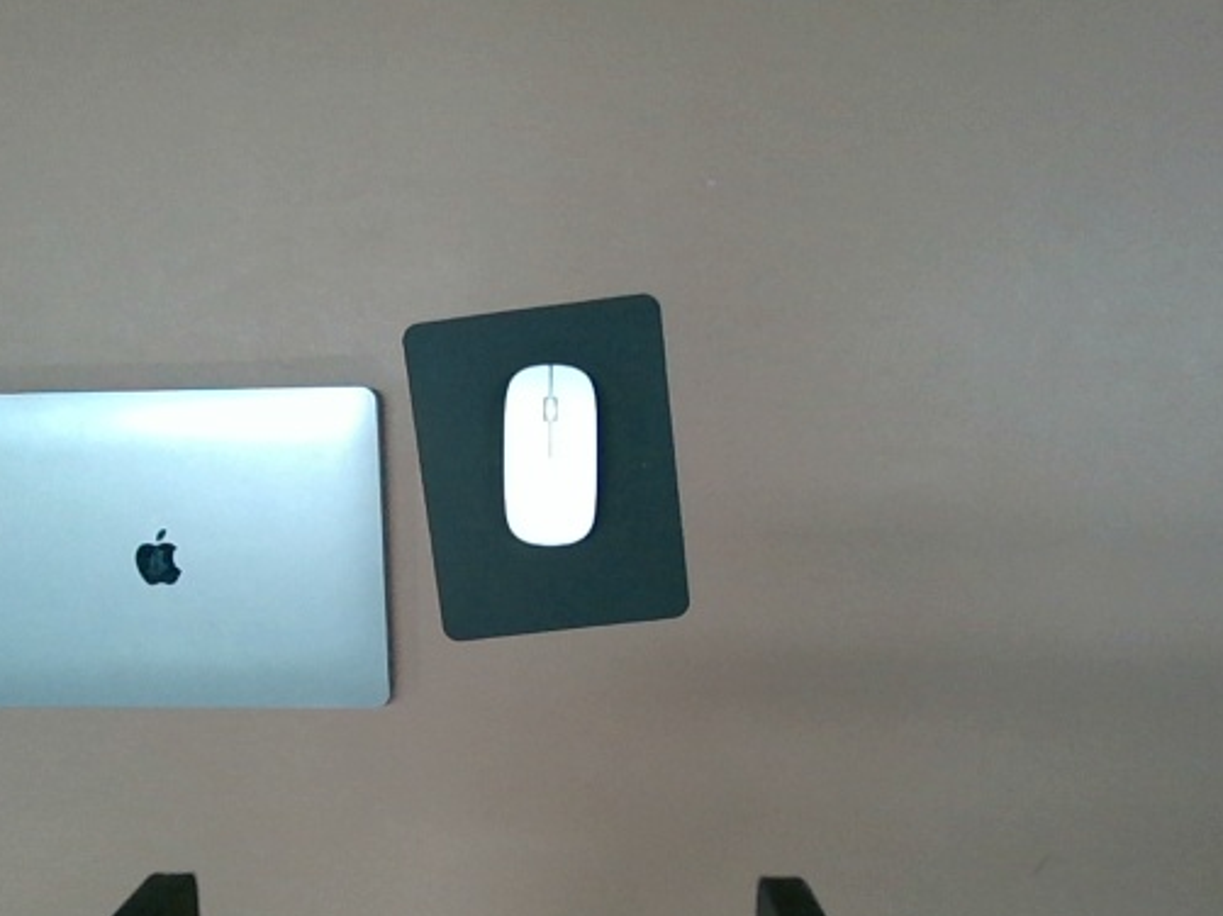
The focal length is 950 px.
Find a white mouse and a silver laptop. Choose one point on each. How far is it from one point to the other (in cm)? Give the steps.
White mouse: at (554, 410), depth: about 58.8 cm
Silver laptop: at (147, 546), depth: about 62.3 cm
Difference in the image plane: about 28.1 cm
Depth difference = 62.3 - 58.8 = 3.5 cm
Straight-line distance = sqrt(difference in the image plane^2 + depth difference^2) = sqrt(28.1^2 + 3.5^2) = 28.3 cm
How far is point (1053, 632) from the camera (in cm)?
62.1
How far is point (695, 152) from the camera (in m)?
0.579
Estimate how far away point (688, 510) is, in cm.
61.6
